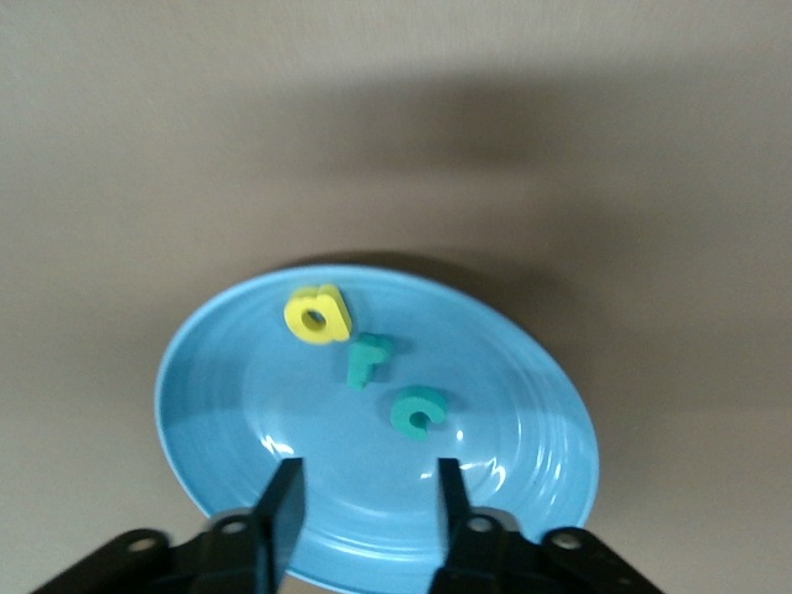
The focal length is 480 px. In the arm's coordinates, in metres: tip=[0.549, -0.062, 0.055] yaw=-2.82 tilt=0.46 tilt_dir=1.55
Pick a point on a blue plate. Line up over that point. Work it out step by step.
Blue plate: pixel (251, 396)
Going straight down, the gripper lands at: (397, 378)
Gap right in the image ≈ -0.071 m
Gap up in the image ≈ -0.016 m
Image right, in the arm's axes = (cos(yaw), sin(yaw)) = (cos(-2.82), sin(-2.82)) = (-0.949, -0.316)
Image up, in the arm's axes = (-sin(yaw), cos(yaw)) = (0.316, -0.949)
Move = gap right * image right + gap up * image up = -0.071 * (-0.949, -0.316) + (-0.016) * (0.316, -0.949) = (0.062, 0.038) m
Goal = tip + move = (0.549, -0.062) + (0.062, 0.038) = (0.611, -0.024) m
Distance to move = sqrt(0.062^2 + 0.038^2) = 0.073 m
Lined up already (within 0.02 m)? 0.073 >= 0.02, so no
